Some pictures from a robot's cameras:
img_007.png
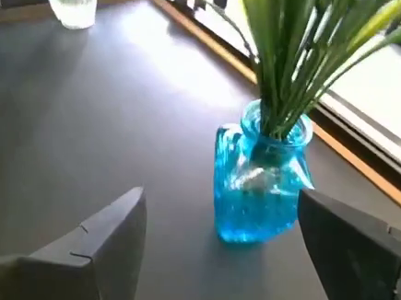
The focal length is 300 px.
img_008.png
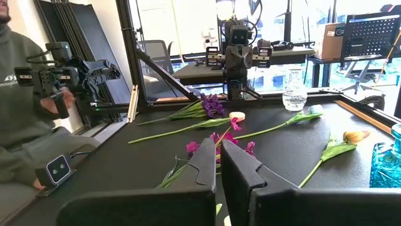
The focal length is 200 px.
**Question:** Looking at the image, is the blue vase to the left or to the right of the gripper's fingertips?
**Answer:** right

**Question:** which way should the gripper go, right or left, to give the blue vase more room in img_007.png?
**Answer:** left

